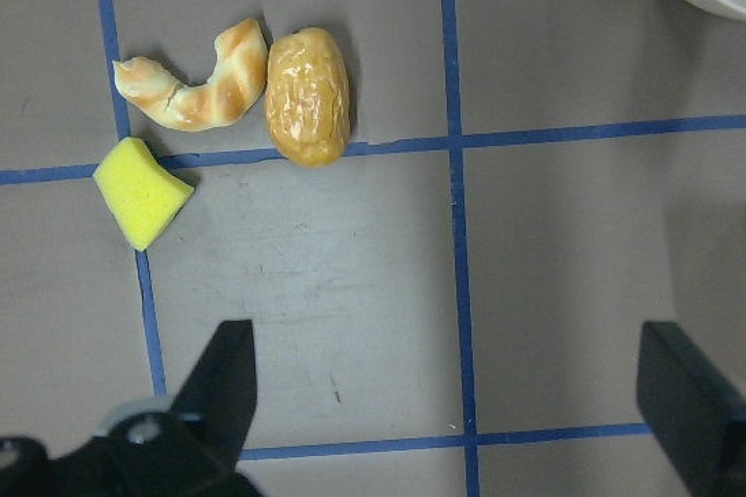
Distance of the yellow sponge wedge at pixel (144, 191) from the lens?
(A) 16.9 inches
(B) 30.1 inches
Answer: A
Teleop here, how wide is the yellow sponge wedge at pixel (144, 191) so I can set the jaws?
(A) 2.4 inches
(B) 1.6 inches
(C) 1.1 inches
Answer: A
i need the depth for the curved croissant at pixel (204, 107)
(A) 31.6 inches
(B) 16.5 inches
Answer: B
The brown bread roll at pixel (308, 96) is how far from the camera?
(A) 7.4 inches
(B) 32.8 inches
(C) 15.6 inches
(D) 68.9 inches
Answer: C
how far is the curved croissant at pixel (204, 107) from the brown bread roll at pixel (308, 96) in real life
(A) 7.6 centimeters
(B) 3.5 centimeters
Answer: A
